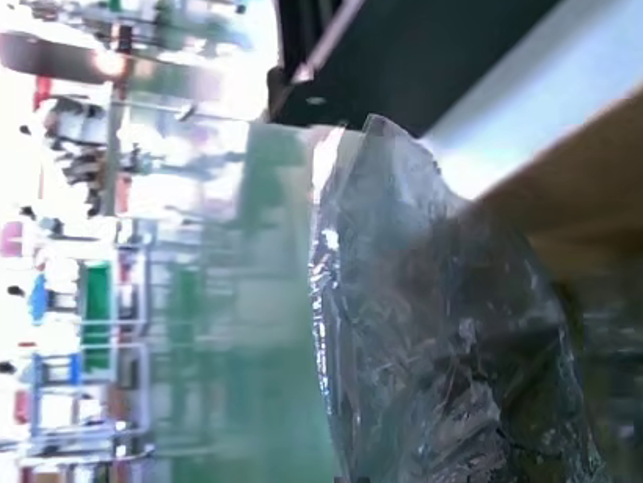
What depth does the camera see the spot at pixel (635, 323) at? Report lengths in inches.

I'd estimate 14.6 in.

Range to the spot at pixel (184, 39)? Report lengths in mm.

Estimated at 5572 mm.

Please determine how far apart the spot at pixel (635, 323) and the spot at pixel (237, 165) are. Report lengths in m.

Roughly 3.817 m.

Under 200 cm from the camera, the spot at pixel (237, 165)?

no

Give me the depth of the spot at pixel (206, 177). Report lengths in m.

The depth is 4.765 m.

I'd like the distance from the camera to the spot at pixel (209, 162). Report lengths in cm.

Roughly 474.0 cm.

